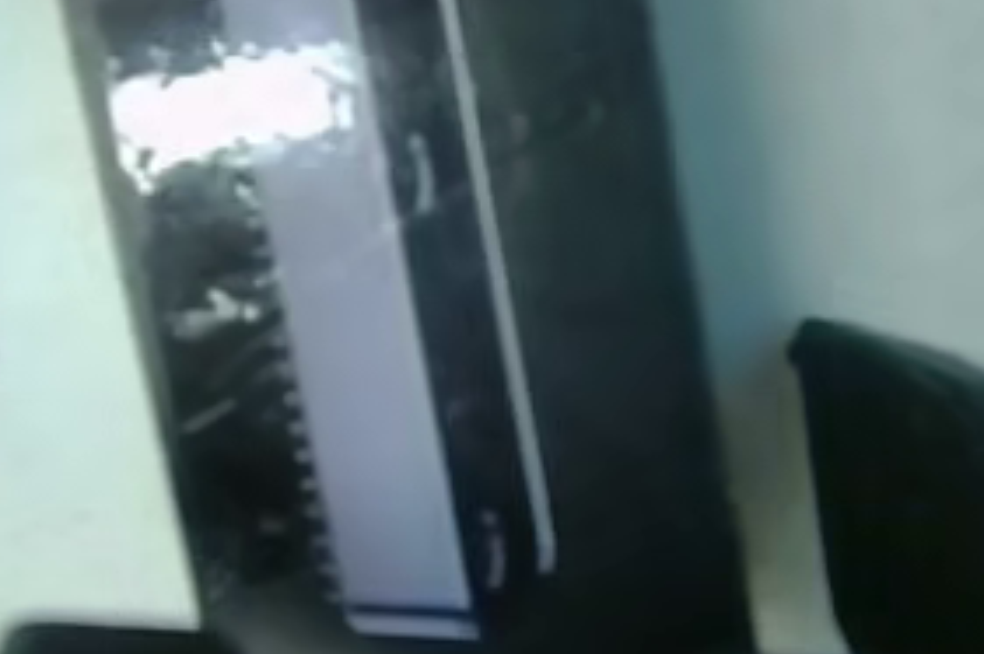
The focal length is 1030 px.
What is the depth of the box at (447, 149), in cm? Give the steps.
Real size ≈ 5.2 cm
Endpoints: (113, 216), (659, 108)
Apparent size = sqrt((659 - 113)^2 + (216 - 108)^2) = 557 px
Distance = focal length * real size / apparent size = 1030 * 5.2 / 557 = 9.6 cm
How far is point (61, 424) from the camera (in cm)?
13.5
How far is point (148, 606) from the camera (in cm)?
13.5
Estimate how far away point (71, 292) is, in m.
0.13
